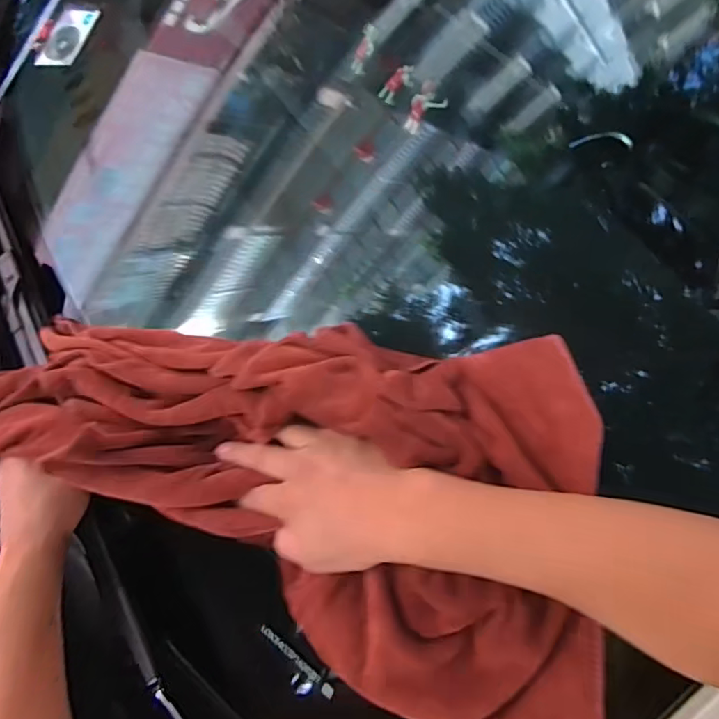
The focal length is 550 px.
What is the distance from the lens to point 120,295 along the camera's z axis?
225.5 centimetres

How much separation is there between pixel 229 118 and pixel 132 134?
14.13 inches

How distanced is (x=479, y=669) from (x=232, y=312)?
2.408 m

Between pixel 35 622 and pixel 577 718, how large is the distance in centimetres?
39.7

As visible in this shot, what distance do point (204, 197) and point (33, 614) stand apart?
2.014m

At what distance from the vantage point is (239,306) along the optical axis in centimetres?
271.4

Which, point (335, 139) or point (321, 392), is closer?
point (321, 392)

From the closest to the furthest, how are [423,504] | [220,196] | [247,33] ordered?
1. [423,504]
2. [247,33]
3. [220,196]

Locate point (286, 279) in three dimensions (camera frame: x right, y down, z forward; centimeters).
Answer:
(-36.7, -42.0, 280.2)

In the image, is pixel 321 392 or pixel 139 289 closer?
pixel 321 392

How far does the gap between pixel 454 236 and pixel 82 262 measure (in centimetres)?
166.1

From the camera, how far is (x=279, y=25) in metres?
2.048

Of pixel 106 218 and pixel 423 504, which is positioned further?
pixel 106 218

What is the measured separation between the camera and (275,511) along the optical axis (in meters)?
0.426

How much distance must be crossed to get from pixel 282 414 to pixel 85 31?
5.709ft

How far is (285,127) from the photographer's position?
2.209 meters

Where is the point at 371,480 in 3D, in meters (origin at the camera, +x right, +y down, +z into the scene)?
(0.010, 0.083, 0.388)

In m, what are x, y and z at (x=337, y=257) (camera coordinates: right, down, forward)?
(-0.108, -0.552, 2.891)

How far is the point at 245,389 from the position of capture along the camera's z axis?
45.4cm

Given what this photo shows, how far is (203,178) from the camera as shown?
7.152 feet

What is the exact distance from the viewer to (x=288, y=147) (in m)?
2.297

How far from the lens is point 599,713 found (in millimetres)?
370

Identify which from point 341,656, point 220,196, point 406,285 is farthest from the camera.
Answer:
point 406,285
